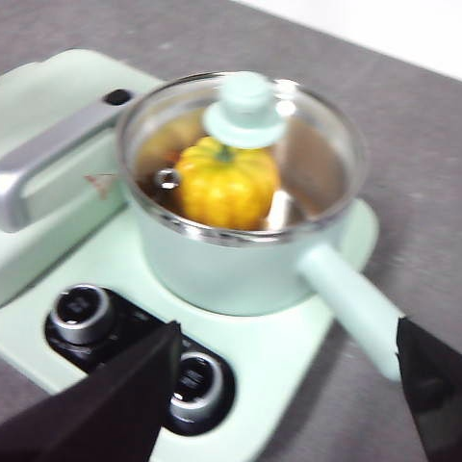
Can you tell me the distance from the gripper's fingers to the glossy yellow-orange ribbed pumpkin at column 225, row 182? Roughly is fine.

~205 mm

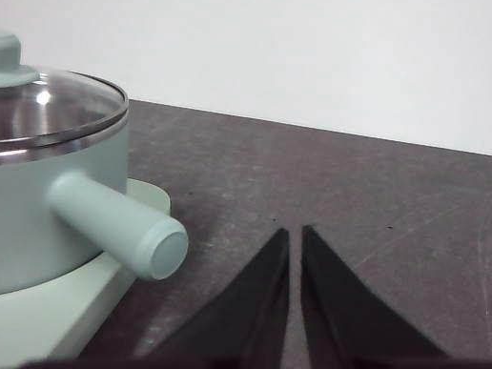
Can you tell me the distance from the gripper's fingers to the steamer at column 29, row 216? Roughly is fine.

~186 mm

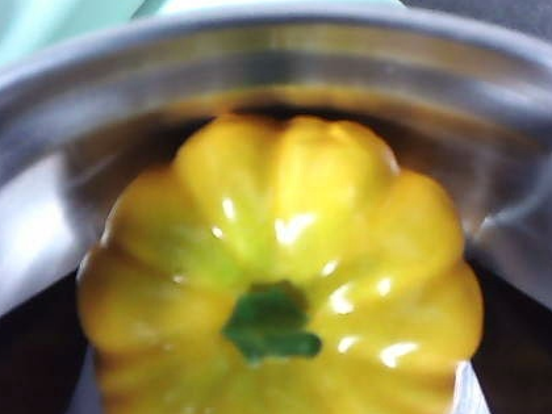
Can you tell me the distance from the gripper's fingers to the pumpkin at column 280, row 289? Roughly is fine.

~13 mm

